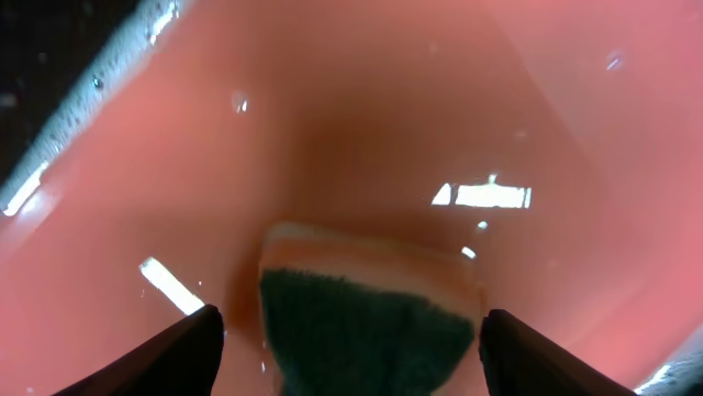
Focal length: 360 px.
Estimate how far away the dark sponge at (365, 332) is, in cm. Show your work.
Real span ≈ 4.5 cm
Opposite edges: (267, 332), (473, 332)
Span in pixels = 473 - 267 = 206 px
Distance = focal length · real span / span in pixels = 360 · 4.5 / 206 = 7.9 cm
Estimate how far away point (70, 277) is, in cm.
10.0
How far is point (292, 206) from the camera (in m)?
0.095
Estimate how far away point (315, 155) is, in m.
0.093
